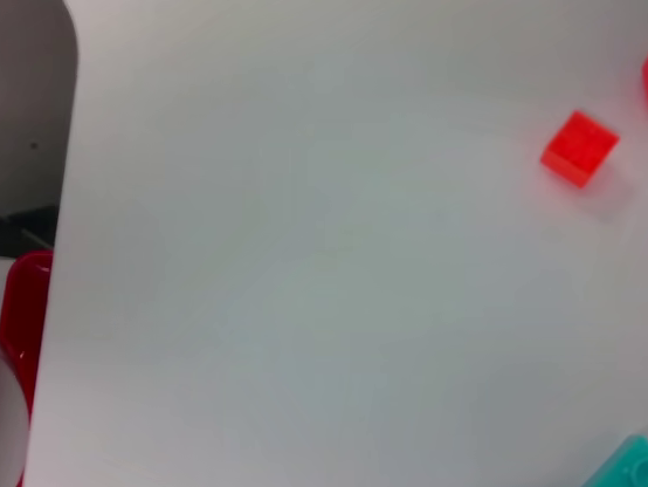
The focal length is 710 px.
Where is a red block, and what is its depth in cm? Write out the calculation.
Location: (583, 143)
Edges: (558, 133), (599, 164)
Size in pixels = sqrt((599 - 558)^2 + (164 - 133)^2) = 51 px
Actual size ≈ 1.5 cm
Distance = focal length * actual size / size in pixels = 710 * 1.5 / 51 = 20.9 cm
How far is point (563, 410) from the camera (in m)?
0.208
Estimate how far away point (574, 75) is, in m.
0.232
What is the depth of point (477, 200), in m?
0.225
